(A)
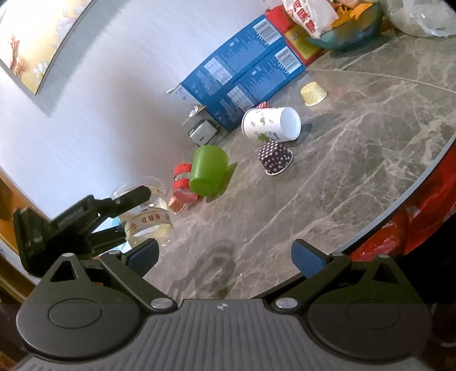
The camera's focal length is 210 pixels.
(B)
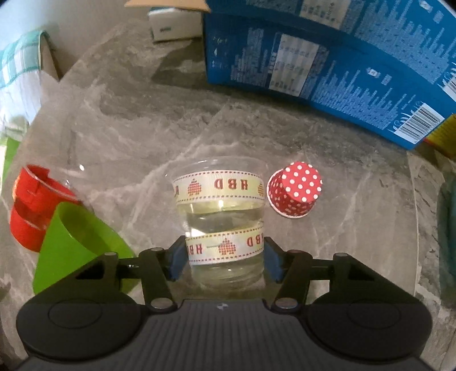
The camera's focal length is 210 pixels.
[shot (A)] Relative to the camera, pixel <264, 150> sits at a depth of 30.1 cm.
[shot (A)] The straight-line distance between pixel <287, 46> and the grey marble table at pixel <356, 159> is 46.1 cm.
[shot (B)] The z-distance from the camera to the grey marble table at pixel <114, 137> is 20.9 cm.
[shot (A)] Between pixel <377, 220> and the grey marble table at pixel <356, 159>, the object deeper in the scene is the grey marble table at pixel <356, 159>.
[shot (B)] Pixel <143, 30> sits 29.8 cm from the camera.
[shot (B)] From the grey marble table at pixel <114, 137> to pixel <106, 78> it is 12.2 cm.
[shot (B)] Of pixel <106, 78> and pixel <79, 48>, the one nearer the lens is pixel <106, 78>.
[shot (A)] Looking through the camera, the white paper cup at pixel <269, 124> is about 30.0 cm away.
